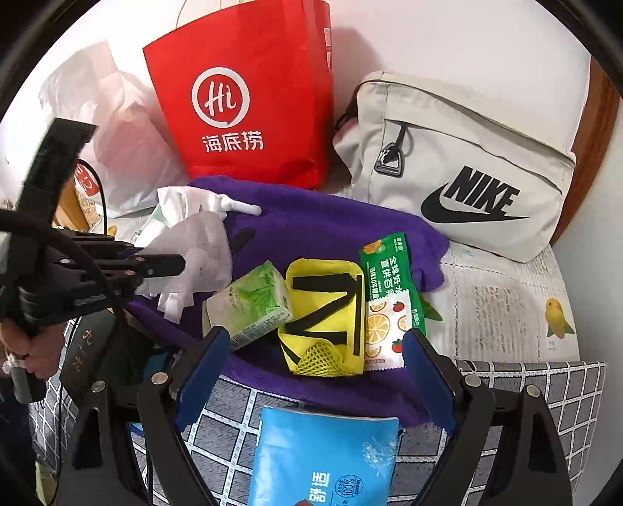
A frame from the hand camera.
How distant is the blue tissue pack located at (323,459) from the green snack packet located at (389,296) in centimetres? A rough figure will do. 14 cm
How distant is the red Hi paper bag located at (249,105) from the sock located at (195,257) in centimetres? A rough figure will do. 18 cm
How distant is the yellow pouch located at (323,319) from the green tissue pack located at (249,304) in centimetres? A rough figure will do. 6 cm
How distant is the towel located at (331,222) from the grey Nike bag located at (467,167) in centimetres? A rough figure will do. 17 cm
